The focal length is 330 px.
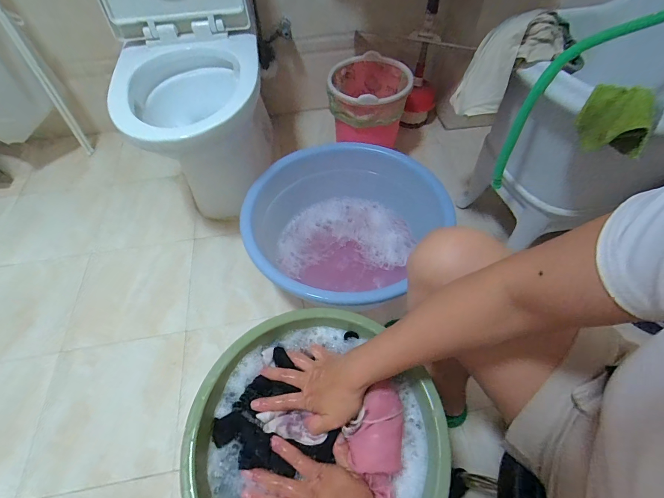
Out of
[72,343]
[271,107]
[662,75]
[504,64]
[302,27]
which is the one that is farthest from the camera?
[271,107]

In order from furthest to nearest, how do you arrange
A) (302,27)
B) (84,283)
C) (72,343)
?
(302,27), (84,283), (72,343)

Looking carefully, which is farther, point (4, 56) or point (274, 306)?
point (4, 56)

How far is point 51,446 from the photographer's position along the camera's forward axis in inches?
26.83

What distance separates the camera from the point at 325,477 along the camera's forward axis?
1.307 feet

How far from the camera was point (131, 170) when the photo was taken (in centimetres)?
112.9

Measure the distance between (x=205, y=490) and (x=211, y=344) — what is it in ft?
1.381

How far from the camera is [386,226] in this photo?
0.960 m

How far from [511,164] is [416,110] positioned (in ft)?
2.332

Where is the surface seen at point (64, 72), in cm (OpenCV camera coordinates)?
(-88.3, -58.4, 107.8)

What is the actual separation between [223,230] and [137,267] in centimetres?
26.2

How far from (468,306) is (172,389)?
68.5cm

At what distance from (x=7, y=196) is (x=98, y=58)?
0.549 meters

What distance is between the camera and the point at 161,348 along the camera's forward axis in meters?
0.785

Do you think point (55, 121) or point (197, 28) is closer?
point (197, 28)

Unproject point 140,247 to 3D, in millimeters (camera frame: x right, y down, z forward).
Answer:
(-576, -6, 985)

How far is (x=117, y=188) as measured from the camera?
3.628ft

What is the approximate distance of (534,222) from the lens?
30.85 inches

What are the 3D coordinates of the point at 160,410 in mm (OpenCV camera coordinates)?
(-371, 349, 708)

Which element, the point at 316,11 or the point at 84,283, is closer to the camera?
the point at 84,283

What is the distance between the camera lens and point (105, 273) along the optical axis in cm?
93.6

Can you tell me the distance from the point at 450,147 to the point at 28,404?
1426 millimetres

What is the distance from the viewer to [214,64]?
86.9cm
